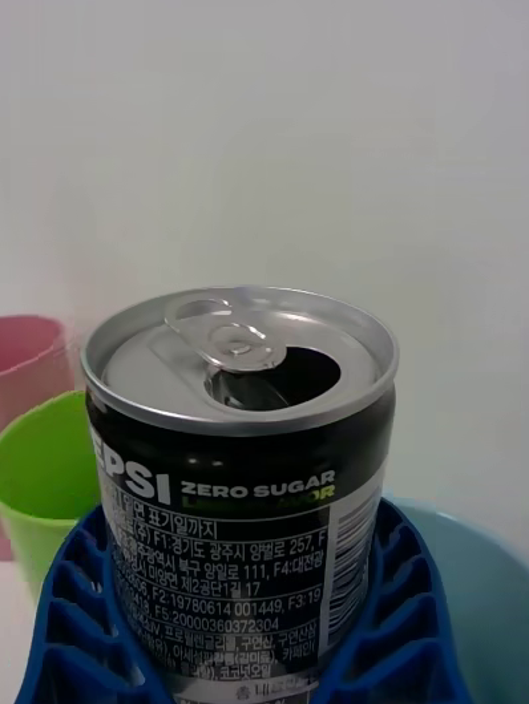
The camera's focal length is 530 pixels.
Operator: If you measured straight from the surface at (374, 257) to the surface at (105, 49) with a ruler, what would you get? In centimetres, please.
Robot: 26.7cm
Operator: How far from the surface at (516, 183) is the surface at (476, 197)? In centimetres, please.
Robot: 1.9cm
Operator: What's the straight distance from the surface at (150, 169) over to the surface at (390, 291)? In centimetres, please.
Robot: 21.6cm
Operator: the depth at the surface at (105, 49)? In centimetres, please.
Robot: 38.4cm
